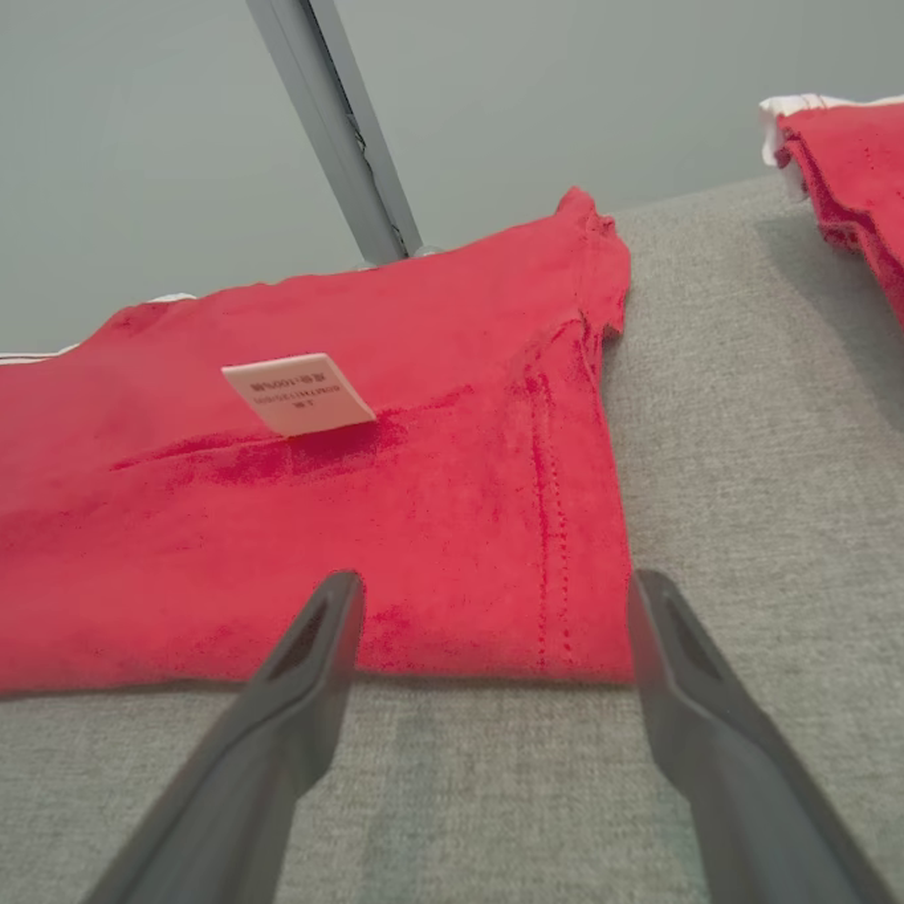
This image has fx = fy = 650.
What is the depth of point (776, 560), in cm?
12.8
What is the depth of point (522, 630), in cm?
12.3
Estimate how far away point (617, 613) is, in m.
0.12
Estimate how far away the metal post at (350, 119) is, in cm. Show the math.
Physical span: about 6.3 cm
Edge pixels: (309, 136), (374, 111)
Span in pixels = sqrt((374 - 309)^2 + (136 - 111)^2) = 70 px
Depth = focal length * physical span / span in pixels = 650 * 6.3 / 70 = 58.5 cm
